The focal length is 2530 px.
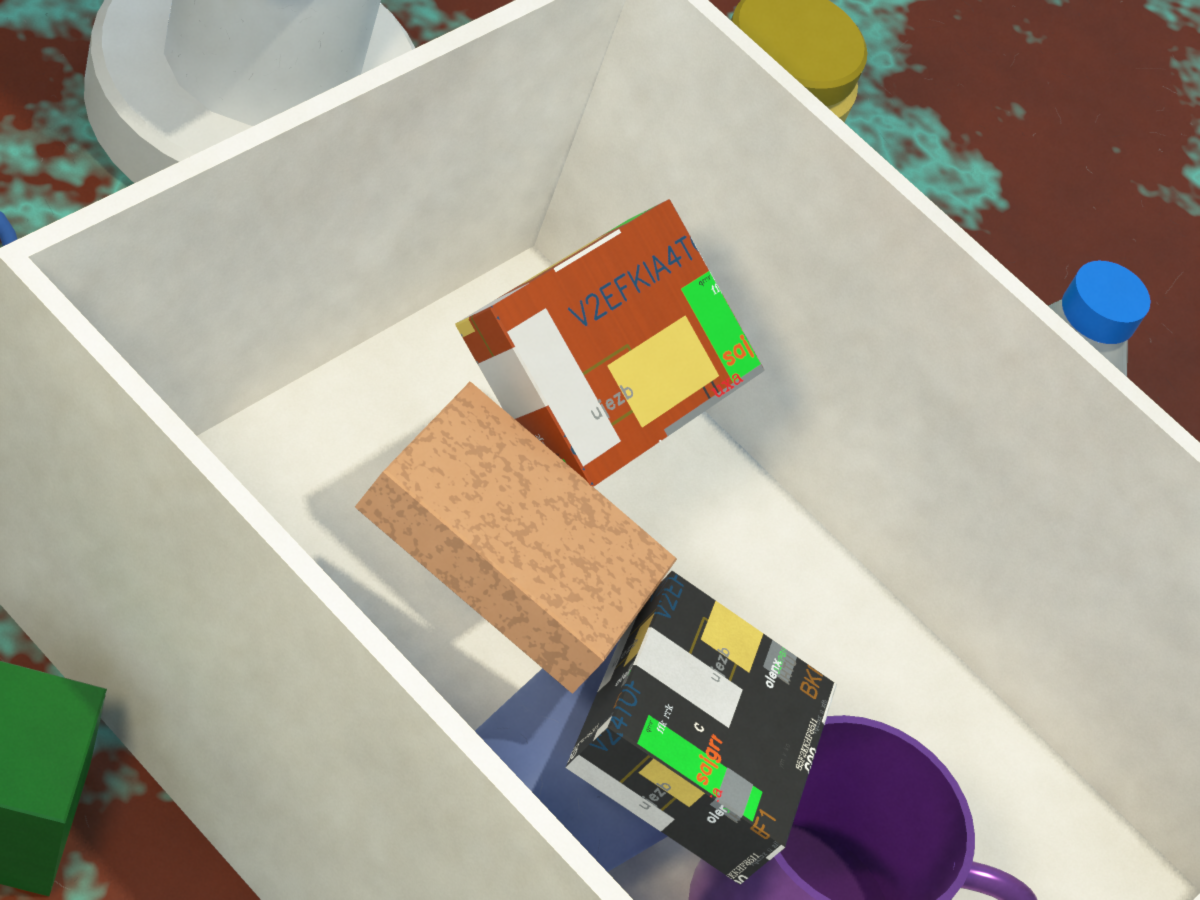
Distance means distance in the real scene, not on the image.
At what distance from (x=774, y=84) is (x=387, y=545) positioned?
229mm

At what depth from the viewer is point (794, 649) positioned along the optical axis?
0.995 meters

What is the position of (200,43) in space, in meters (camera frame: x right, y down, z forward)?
(-0.161, -0.164, 1.021)

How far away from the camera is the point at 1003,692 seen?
1.006 metres

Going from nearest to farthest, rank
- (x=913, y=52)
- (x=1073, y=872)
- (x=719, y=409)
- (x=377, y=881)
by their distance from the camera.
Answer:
(x=377, y=881)
(x=1073, y=872)
(x=719, y=409)
(x=913, y=52)

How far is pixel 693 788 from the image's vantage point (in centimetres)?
80.0

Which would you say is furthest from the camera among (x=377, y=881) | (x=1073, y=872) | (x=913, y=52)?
(x=913, y=52)

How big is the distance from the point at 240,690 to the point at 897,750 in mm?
236

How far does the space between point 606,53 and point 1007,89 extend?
0.311 m

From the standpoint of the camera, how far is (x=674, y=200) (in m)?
1.011

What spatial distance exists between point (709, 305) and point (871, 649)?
177mm

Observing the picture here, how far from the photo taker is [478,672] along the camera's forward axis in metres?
0.949

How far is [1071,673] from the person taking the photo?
973 mm

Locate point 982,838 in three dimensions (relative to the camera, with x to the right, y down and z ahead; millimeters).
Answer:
(146, 148, 965)

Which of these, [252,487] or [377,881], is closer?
[377,881]

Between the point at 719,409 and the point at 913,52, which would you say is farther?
the point at 913,52

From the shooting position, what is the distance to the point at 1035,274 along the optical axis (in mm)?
1166

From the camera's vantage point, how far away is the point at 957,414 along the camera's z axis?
3.125 feet

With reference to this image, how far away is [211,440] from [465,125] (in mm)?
157

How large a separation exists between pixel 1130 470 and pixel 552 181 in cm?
28.3

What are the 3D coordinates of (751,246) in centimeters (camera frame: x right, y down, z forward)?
(5.9, -8.0, 99.1)

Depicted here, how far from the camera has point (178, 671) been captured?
2.746ft

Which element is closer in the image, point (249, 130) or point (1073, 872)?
point (249, 130)
